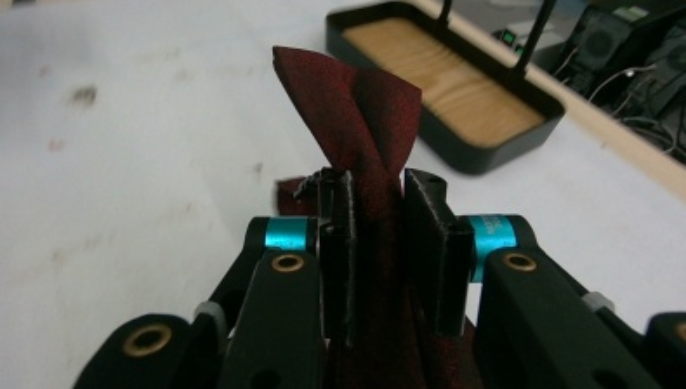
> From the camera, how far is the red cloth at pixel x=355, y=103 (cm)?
Looks like 13.2 cm.
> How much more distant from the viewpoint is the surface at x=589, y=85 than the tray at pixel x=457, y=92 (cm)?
About 103.0 cm.
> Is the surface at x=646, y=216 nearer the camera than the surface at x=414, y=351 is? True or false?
False.
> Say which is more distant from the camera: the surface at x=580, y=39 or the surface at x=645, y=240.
The surface at x=580, y=39 is further away.
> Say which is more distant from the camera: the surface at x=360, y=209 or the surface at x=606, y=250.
I'd go with the surface at x=606, y=250.
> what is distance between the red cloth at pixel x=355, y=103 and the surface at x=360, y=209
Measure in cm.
About 4.4 cm, straight-line.
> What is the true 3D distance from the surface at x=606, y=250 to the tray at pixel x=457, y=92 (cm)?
I get 15.5 cm.
